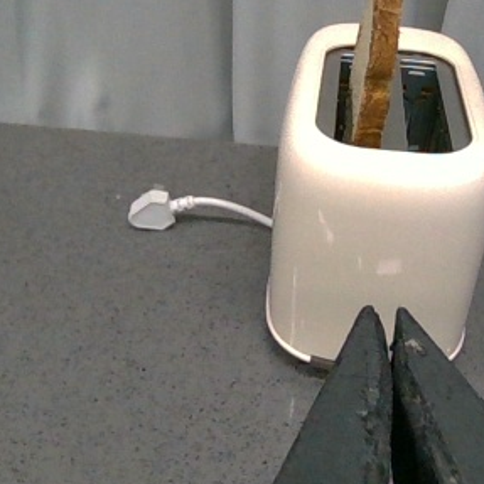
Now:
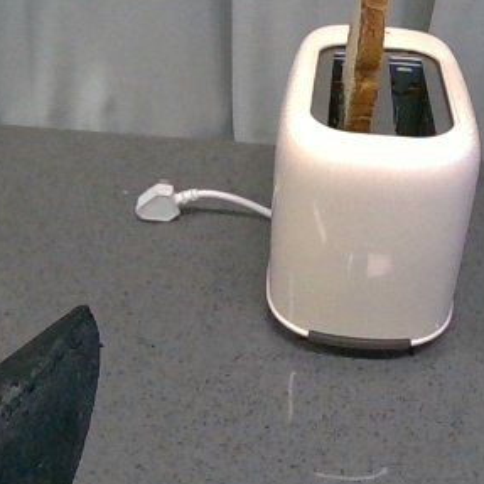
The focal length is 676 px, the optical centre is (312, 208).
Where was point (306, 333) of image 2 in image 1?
[307, 358]
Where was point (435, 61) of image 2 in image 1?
[450, 65]
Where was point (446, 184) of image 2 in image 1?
[462, 206]
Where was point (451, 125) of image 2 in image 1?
[468, 139]
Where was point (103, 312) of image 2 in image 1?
[91, 331]
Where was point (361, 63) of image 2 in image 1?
[373, 71]
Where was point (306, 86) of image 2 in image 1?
[311, 92]
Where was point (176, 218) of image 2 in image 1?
[171, 226]
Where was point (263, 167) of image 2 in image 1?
[265, 172]
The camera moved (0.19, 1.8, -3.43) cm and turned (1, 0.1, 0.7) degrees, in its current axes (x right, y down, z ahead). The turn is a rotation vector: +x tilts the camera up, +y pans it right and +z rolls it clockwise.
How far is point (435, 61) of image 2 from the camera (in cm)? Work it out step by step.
Same point in image 1: (450, 65)
Lens distortion: small
With the camera's turn undone = (450, 65) rotated by (-1, -0.1, -0.7) degrees = (447, 76)
Disparity in y = 76 - 61 = 15 px
Pixels from centre = 76 - 208 = -132 px
Depth = (focal length * move down - pixels from centre * move ahead) / disparity = (676 * 1.8 - (-132) * (-3.43)) / 15 = (1216.8 - 452.76) / 15 = 764.04 / 15 = 50.9 cm
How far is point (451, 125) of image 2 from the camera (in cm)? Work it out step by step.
Same point in image 1: (468, 139)
Lens distortion: small
With the camera's turn undone = (468, 139) rotated by (-1, -0.1, -0.7) degrees = (466, 149)
Disparity in y = 149 - 125 = 24 px
Pixels from centre = 149 - 208 = -59 px
Depth = (focal length * move down - pixels from centre * move ahead) / disparity = (676 * 1.8 - (-59) * (-3.43)) / 24 = (1216.8 - 202.37) / 24 = 1014.43 / 24 = 42.3 cm
